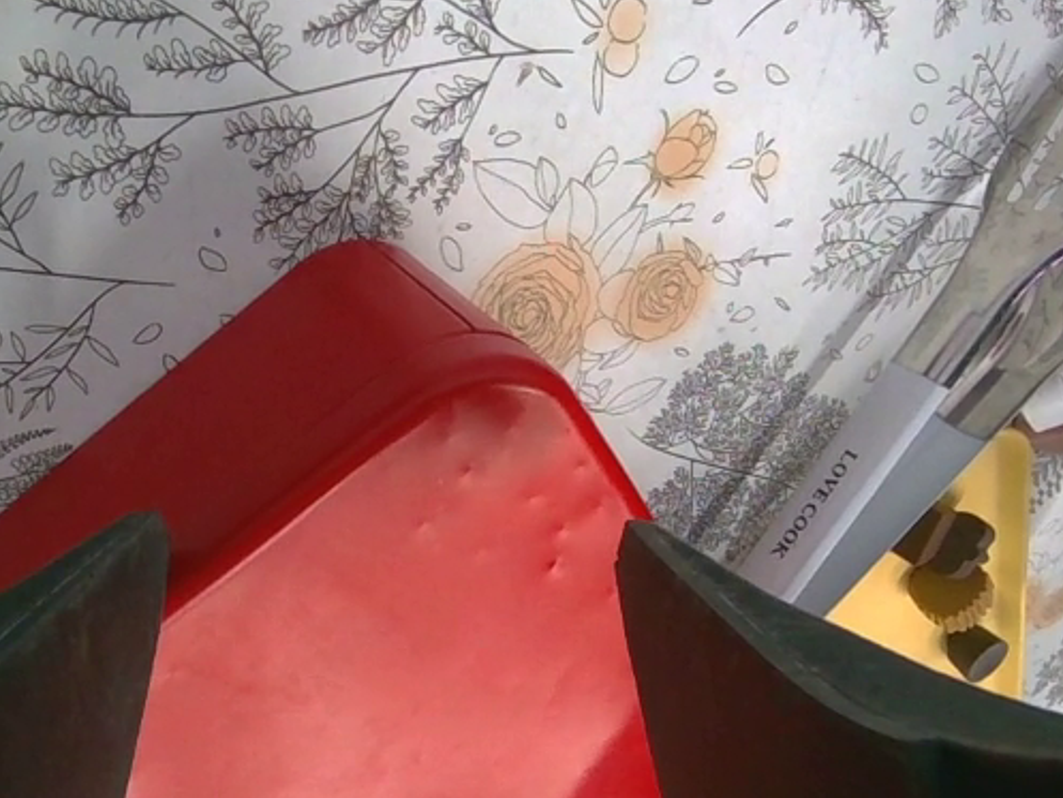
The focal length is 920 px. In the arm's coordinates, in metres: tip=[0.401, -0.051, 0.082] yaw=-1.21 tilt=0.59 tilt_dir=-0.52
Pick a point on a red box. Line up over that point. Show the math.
Red box: pixel (396, 766)
Where the gripper would land: (375, 507)
Error right in the picture ≈ 0.005 m
Error up in the picture ≈ -0.067 m
Picture right, in the arm's axes = (cos(yaw), sin(yaw)) = (cos(-1.21), sin(-1.21)) = (0.353, -0.936)
Picture up, in the arm's axes = (-sin(yaw), cos(yaw)) = (0.936, 0.353)
Move = error right · picture right + error up · picture up = 0.005 · (0.353, -0.936) + (-0.067) · (0.936, 0.353) = (-0.061, -0.028) m
Goal = tip + move = (0.401, -0.051) + (-0.061, -0.028) = (0.340, -0.079) m
Length of the move = √((-0.061)² + (-0.028)²) = 0.067 m
Already lined up (within 0.02 m)? 0.067 ≥ 0.02, so no
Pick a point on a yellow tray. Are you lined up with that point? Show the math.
Yellow tray: pixel (875, 610)
Where the gripper would land: (375, 507)
Error right in the picture ≈ 0.255 m
Error up in the picture ≈ -0.168 m
Picture right, in the arm's axes = (cos(yaw), sin(yaw)) = (cos(-1.21), sin(-1.21)) = (0.353, -0.936)
Picture up, in the arm's axes = (-sin(yaw), cos(yaw)) = (0.936, 0.353)
Move = error right · picture right + error up · picture up = 0.255 · (0.353, -0.936) + (-0.168) · (0.936, 0.353) = (-0.067, -0.298) m
Goal = tip + move = (0.401, -0.051) + (-0.067, -0.298) = (0.334, -0.349) m
Length of the move = √((-0.067)² + (-0.298)²) = 0.305 m
Lined up (within 0.02 m)? 0.305 ≥ 0.02, so no
